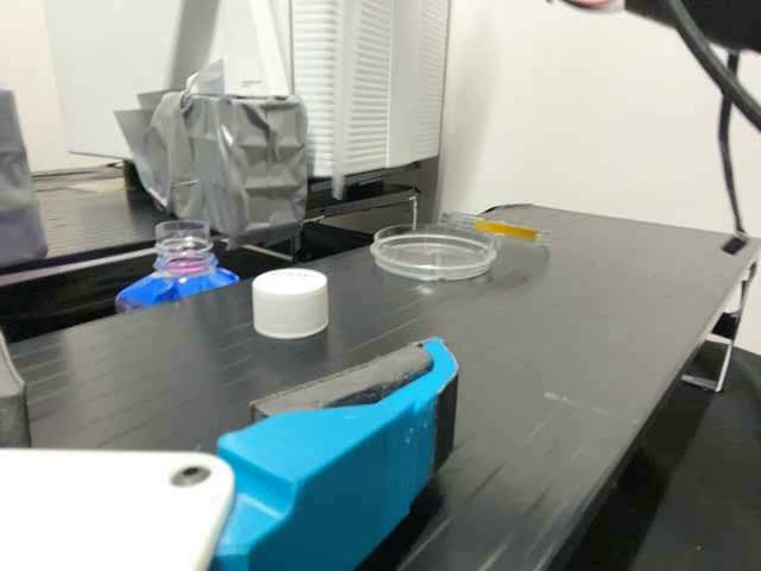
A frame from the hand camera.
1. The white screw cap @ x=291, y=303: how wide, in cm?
3.9 centimeters.
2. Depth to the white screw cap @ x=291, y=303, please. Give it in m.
0.260 meters.
